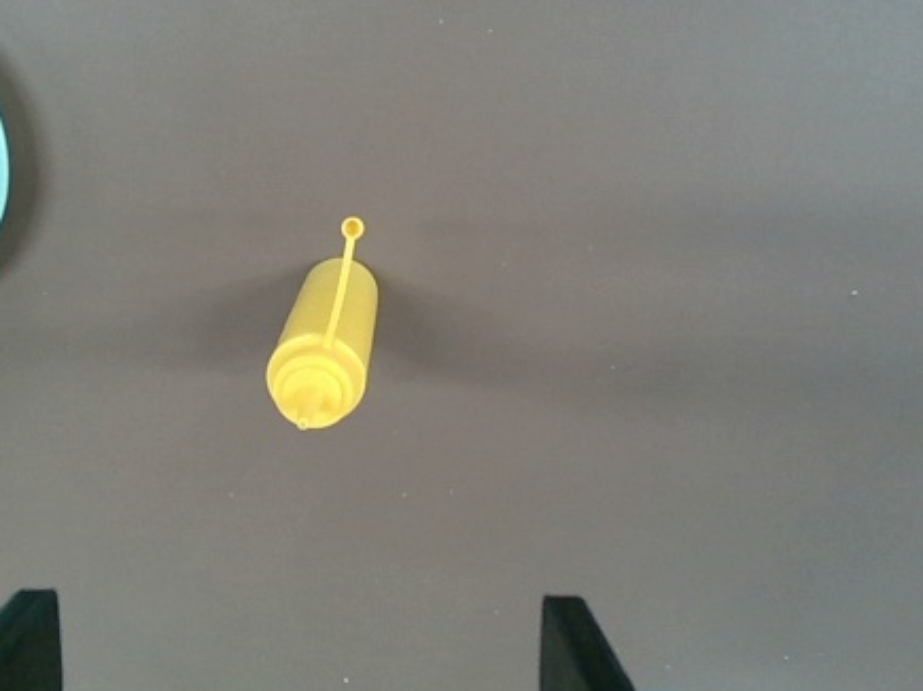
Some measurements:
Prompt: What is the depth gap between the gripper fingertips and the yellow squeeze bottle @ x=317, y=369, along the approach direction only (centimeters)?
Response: About 21.5 cm.

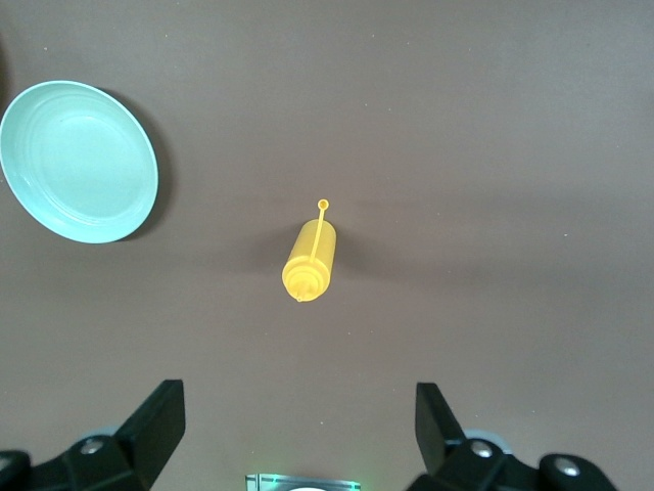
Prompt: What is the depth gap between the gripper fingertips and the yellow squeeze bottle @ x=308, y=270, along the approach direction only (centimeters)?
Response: About 21.5 cm.

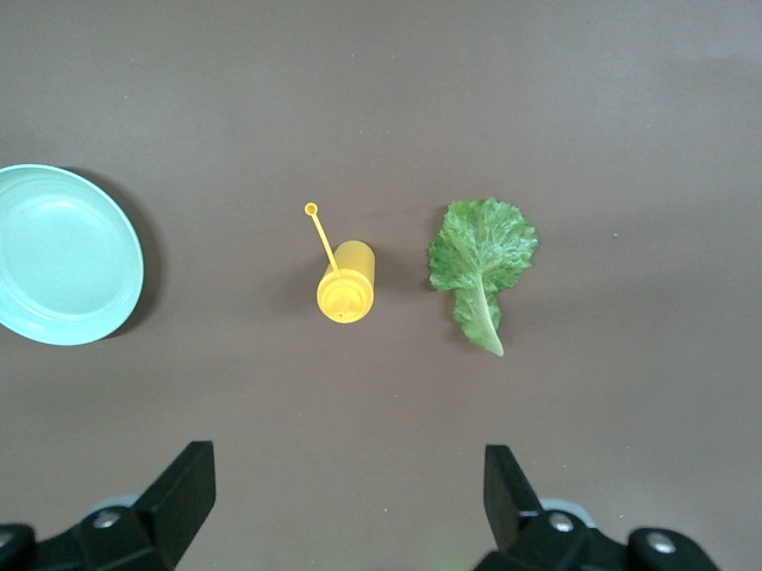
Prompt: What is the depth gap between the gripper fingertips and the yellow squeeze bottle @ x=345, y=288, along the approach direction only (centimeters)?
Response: About 21.2 cm.

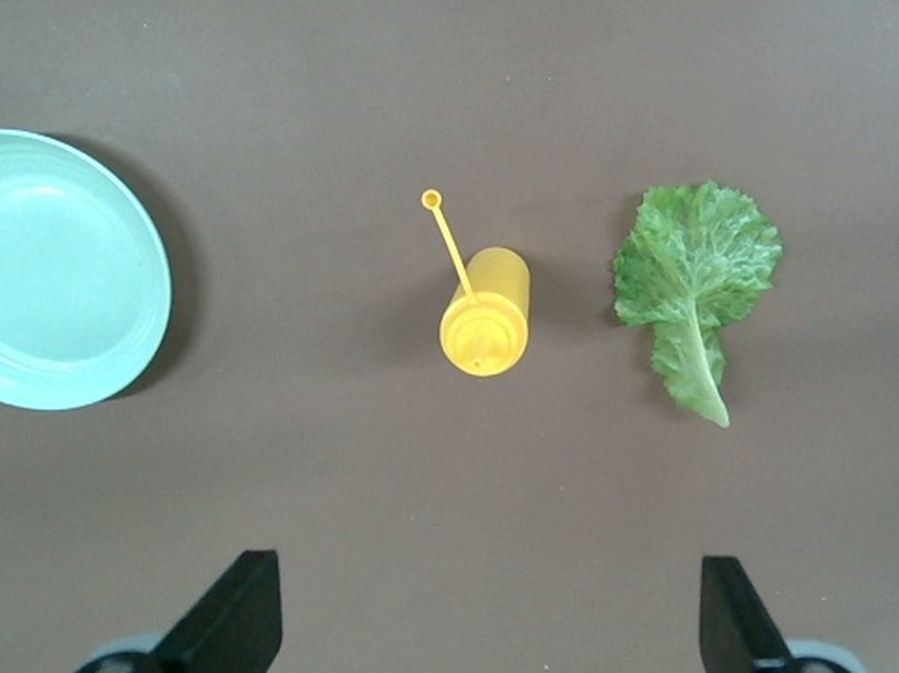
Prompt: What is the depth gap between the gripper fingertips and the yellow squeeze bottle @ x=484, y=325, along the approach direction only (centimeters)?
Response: About 21.3 cm.

